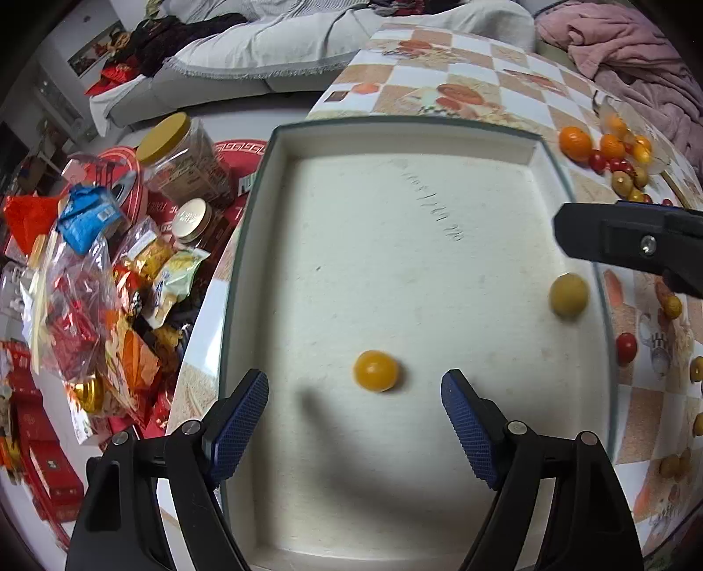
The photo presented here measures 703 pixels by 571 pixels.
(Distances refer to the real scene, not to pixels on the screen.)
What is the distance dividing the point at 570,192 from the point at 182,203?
1.681 feet

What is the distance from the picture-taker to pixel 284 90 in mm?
871

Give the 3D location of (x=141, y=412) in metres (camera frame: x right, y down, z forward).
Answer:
(-0.296, 0.156, 0.266)

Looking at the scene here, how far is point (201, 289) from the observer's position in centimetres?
34.3

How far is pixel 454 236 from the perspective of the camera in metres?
0.158

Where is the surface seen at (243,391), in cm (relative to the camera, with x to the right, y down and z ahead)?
(-4.2, 3.5, 9.2)

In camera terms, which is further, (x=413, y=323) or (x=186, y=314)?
(x=186, y=314)

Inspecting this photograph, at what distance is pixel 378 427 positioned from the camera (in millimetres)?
130

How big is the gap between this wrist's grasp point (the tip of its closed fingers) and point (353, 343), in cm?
1.8

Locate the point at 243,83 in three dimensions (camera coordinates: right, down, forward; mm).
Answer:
(-485, -948, 832)

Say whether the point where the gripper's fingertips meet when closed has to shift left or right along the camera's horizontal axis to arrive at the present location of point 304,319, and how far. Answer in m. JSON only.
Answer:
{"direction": "left", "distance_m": 0.028}

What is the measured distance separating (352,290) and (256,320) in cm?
6.0

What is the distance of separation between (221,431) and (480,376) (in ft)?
0.414

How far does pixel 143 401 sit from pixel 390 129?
1.352 feet

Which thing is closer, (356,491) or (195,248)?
(356,491)

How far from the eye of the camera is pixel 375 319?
147mm

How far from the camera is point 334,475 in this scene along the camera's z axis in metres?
0.124

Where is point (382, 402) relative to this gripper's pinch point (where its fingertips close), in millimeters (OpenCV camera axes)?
(15, 19, 3)

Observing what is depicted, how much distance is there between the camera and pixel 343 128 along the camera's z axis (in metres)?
0.168

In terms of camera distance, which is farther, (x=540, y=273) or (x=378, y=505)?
(x=540, y=273)

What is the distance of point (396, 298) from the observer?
0.492 feet

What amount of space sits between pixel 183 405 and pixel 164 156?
353mm

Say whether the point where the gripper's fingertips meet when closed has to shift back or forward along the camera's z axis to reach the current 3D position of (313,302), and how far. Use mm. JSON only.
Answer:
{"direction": "forward", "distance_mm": 24}

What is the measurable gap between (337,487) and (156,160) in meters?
0.447

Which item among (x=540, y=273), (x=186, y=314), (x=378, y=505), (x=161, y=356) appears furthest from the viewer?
(x=161, y=356)

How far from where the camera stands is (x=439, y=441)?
0.124 metres

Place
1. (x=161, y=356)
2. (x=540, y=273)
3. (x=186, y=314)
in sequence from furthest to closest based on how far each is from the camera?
(x=161, y=356) > (x=186, y=314) > (x=540, y=273)
